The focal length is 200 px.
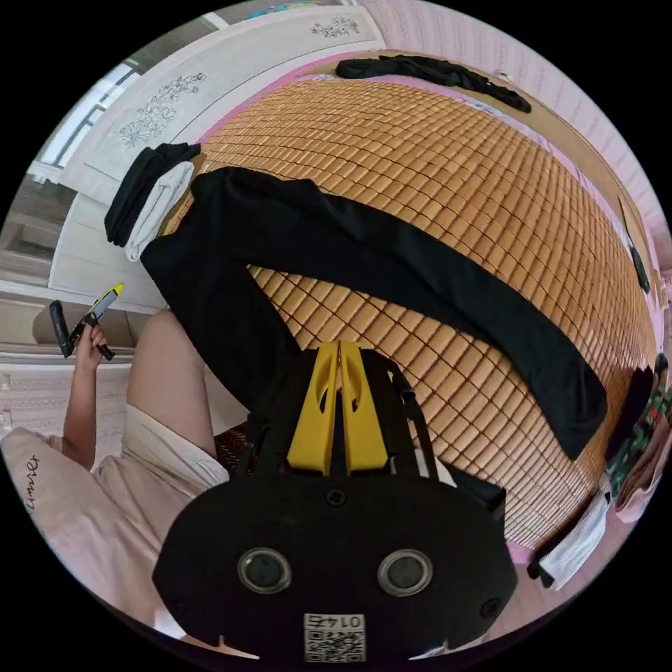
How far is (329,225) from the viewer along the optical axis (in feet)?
0.594

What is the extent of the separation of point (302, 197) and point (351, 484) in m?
0.251

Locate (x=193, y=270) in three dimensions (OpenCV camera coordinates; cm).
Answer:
(-21.3, -10.8, 23.4)

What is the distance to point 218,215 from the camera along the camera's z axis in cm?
22.0

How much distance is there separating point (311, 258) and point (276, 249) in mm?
44

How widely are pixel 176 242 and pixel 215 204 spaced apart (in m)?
0.096

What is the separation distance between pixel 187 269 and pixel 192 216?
103 millimetres

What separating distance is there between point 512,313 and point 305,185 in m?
0.261

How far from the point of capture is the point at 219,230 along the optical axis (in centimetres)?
21.8

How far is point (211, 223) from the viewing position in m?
0.221

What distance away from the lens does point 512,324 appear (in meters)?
0.141

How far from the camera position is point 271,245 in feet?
0.638

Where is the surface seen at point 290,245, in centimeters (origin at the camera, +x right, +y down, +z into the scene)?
(-4.9, -10.3, 18.9)

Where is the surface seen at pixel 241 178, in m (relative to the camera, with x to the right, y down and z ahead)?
(-0.144, -0.246, 0.212)

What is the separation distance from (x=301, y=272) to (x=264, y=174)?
0.579 ft

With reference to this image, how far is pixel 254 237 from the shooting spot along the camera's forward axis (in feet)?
0.657

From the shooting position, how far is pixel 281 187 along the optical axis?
19.2 cm

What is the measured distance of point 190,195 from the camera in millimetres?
250
